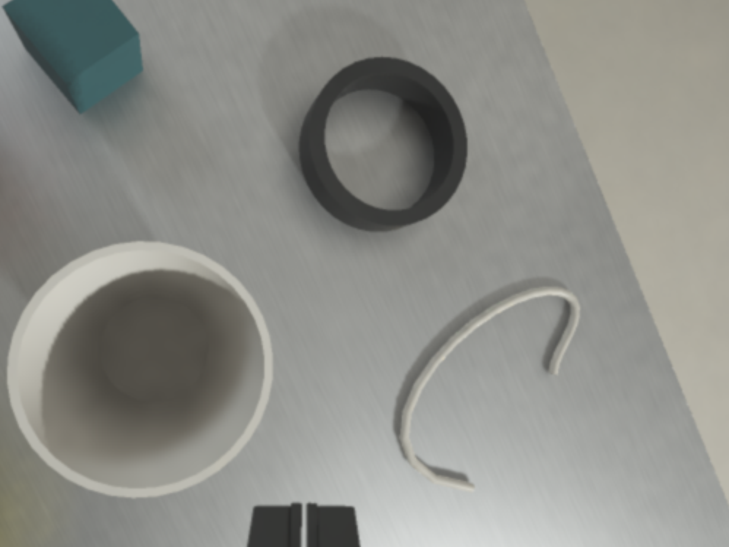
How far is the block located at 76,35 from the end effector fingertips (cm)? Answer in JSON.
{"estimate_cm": 24.3}
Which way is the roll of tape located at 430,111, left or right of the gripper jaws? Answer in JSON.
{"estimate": "right"}
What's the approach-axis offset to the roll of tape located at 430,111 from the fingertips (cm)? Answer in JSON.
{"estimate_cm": 27.0}
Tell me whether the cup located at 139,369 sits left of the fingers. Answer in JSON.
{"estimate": true}
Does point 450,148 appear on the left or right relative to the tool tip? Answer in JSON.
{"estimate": "right"}
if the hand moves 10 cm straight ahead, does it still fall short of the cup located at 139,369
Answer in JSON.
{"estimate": true}
